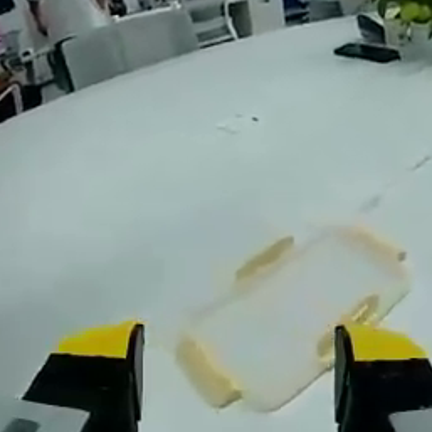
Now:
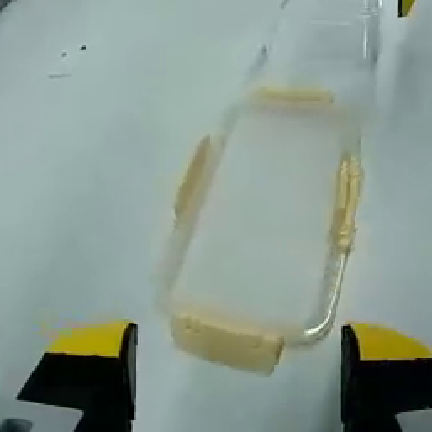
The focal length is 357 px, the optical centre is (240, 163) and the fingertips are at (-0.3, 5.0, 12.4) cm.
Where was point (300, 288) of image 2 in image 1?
[277, 376]
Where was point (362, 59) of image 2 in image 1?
out of view
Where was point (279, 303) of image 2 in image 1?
[257, 373]
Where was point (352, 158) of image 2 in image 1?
[380, 303]
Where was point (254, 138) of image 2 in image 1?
[325, 259]
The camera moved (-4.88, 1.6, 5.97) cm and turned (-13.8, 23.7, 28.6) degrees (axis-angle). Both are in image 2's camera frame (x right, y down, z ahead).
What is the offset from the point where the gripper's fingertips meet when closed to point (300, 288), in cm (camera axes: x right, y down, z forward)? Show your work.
In image 1: (277, 376)
Lens distortion: too large to triangulate
Depth by eye ≈ 19.4 cm
Right of the camera ≈ 3.4 cm
Down from the camera ≈ 7.2 cm
From the fingertips = (right, down, depth) - fingertips = (3.4, 7.2, 19.4) - (-0.3, 5.0, 12.4) = (3.7, 2.2, 7.0) cm
Would closing now pinch that exact spot? no
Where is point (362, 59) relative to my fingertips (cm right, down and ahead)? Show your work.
In image 1: out of view, so can't triangulate
Depth by eye ≈ 29.6 cm
Right of the camera ≈ 10.9 cm
Down from the camera ≈ -9.2 cm
From the fingertips = (right, down, depth) - fingertips = (10.9, -9.2, 29.6) - (-0.3, 5.0, 12.4) = (11.2, -14.2, 17.2) cm
Would closing now pinch that exact spot? no
